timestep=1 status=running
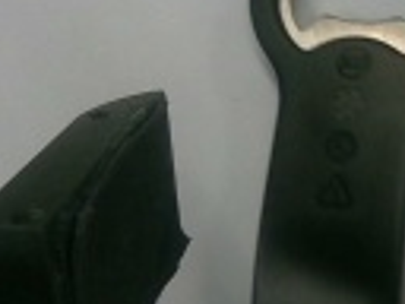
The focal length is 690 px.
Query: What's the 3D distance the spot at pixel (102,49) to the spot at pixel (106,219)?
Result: The estimated distance from the spot at pixel (106,219) to the spot at pixel (102,49) is 79 mm.
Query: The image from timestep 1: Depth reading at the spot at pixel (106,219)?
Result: The z-distance from the camera to the spot at pixel (106,219) is 80 mm.
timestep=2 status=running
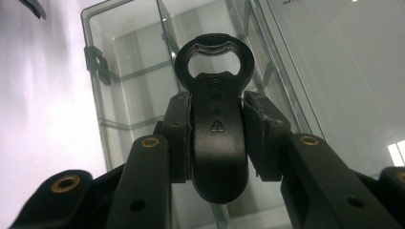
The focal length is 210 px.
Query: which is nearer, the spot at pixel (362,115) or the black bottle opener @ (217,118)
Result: Of the spot at pixel (362,115) and the black bottle opener @ (217,118), the one in front from the camera's view is the black bottle opener @ (217,118).
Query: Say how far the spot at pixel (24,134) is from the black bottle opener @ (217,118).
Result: The vector from the spot at pixel (24,134) to the black bottle opener @ (217,118) has a length of 222 mm.
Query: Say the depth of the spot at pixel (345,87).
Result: The range from the camera to the spot at pixel (345,87) is 158 mm.
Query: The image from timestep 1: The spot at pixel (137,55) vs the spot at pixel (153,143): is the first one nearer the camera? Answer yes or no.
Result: No.
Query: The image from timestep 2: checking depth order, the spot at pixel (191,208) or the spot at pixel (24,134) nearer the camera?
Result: When the spot at pixel (191,208) and the spot at pixel (24,134) are compared by distance to the camera, the closer is the spot at pixel (191,208).
